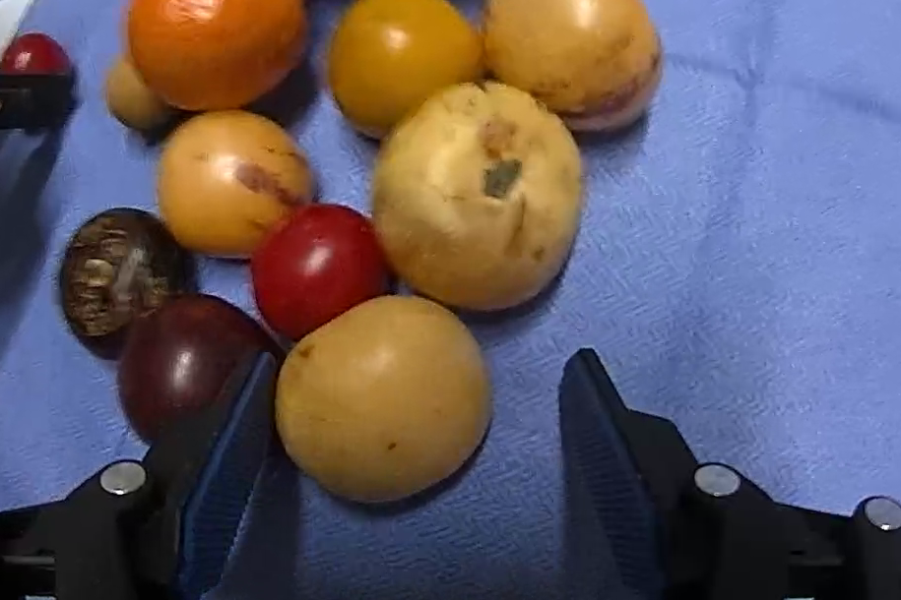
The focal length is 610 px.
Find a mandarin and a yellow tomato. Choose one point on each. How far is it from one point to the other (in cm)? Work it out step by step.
Mandarin: pixel (217, 20), depth ~ 13.2 cm
Yellow tomato: pixel (403, 42), depth ~ 13.3 cm
Gap across the image ~ 4.4 cm
Depth gap = 13.3 - 13.2 = 0.1 cm
Straight-line distance = sqrt(gap across the image**2 + depth gap**2) = sqrt(4.4**2 + 0.1**2) = 4.4 cm
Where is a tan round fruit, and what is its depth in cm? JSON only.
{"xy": [380, 397], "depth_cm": 10.6}
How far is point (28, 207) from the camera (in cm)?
18.6
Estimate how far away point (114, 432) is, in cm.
15.0
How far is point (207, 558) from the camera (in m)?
0.068
